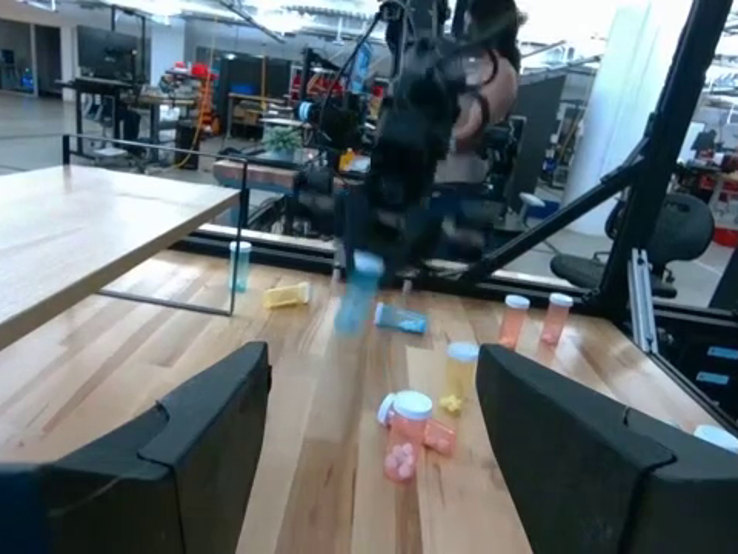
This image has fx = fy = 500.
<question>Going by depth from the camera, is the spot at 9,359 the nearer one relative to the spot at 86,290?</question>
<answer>no</answer>
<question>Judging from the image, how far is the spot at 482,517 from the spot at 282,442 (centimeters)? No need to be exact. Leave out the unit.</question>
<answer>15</answer>
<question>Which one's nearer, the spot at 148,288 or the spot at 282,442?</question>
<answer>spot at 282,442</answer>
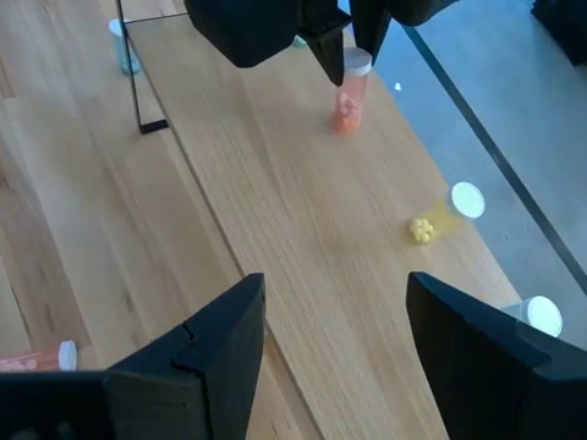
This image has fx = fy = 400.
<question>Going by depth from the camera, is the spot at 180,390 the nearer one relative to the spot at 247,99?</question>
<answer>yes</answer>
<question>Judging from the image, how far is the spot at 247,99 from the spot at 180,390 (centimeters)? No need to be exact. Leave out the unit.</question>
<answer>30</answer>
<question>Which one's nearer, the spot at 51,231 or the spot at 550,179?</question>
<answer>spot at 51,231</answer>
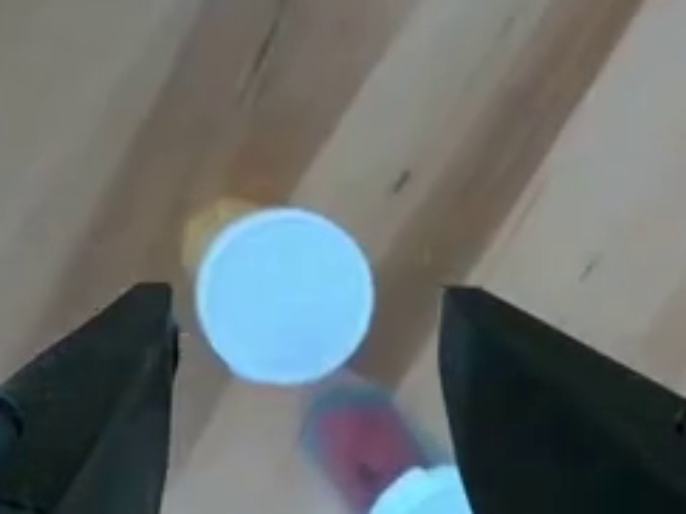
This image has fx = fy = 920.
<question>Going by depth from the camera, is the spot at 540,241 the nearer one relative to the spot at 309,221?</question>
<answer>no</answer>
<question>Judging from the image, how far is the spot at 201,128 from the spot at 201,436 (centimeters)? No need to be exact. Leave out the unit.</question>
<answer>7</answer>
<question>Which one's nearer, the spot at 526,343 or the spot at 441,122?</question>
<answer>spot at 526,343</answer>
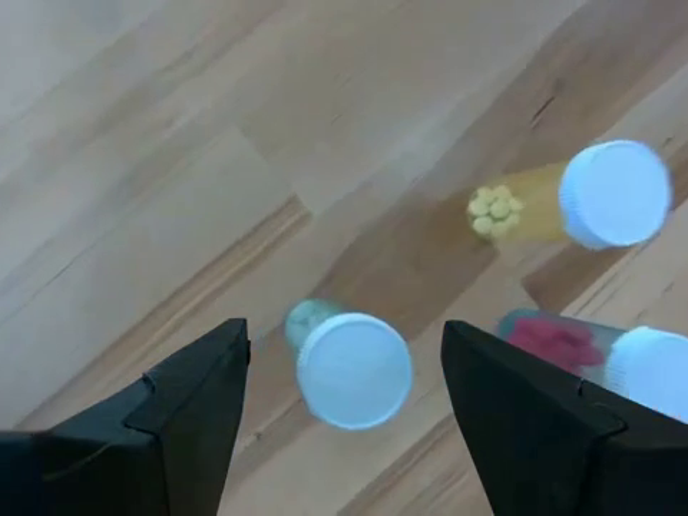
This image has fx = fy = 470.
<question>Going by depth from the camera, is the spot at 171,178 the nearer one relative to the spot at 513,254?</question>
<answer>yes</answer>
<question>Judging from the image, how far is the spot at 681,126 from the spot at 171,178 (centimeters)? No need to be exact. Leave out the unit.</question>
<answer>20</answer>
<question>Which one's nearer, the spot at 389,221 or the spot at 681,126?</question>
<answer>spot at 389,221</answer>
